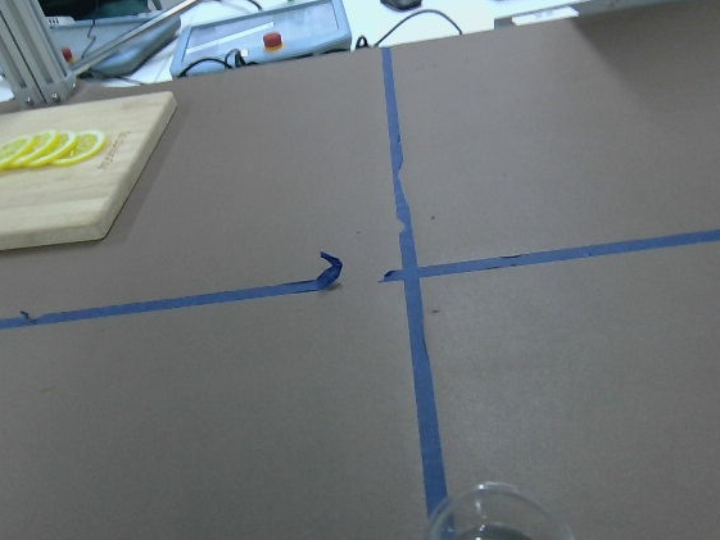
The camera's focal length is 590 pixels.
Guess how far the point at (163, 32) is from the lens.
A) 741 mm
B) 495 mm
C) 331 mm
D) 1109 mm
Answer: D
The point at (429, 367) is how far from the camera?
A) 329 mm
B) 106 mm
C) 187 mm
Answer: A
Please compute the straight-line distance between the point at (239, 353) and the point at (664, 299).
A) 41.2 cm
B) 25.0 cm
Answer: B
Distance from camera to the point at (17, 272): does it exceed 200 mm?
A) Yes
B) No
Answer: A
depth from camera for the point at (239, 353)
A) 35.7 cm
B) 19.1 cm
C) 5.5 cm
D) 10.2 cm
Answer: A
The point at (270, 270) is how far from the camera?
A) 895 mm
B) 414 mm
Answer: B
